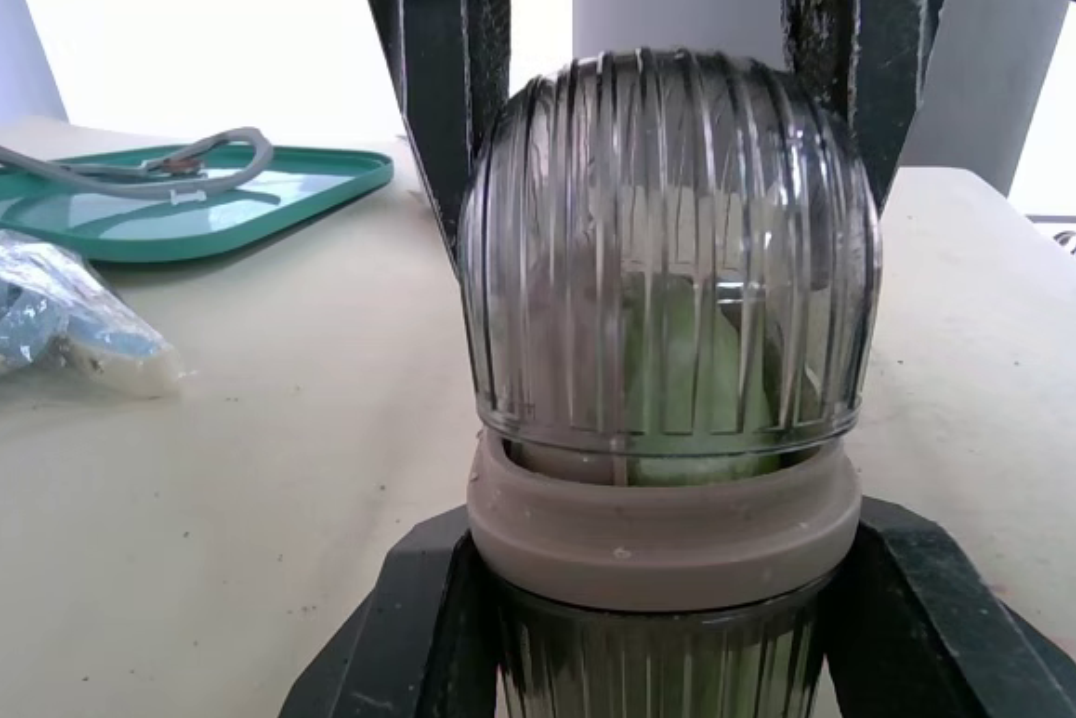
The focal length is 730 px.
Q1. Check whether the domed lid near (673,252) measures more than 2 centimetres from side to side. Return a boolean.
A1. True

Q2. Looking at this photo, what's the depth of the domed lid near (673,252)? Roughly is fine. Write numbers in words.
A2. Six centimetres.

